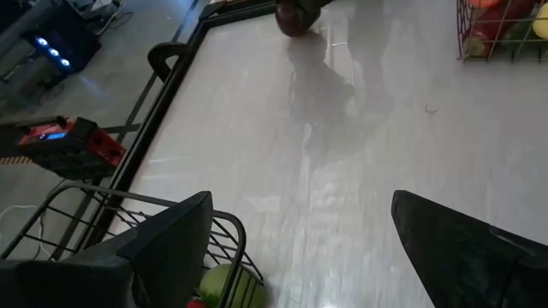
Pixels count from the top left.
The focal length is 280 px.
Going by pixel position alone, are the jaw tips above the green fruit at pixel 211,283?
yes
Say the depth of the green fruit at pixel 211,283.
25.6 centimeters
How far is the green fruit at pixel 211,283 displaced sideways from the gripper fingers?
7.1 centimeters left
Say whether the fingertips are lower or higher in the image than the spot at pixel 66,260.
higher
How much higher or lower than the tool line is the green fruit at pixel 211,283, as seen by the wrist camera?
14.3 centimeters down
